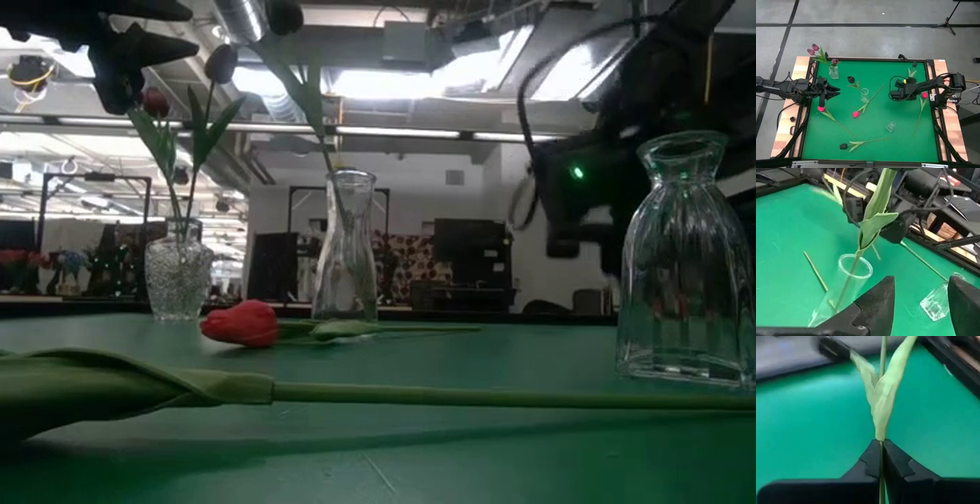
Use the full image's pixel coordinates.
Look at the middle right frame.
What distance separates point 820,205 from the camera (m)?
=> 0.68 metres or so.
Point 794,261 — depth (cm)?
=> The camera is 46 centimetres from point 794,261.
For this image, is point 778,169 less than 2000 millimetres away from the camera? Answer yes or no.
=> no
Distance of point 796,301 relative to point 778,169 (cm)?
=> 292 centimetres
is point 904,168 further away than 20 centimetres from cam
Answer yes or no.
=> no
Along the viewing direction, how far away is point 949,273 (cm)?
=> I'd estimate 66 centimetres.
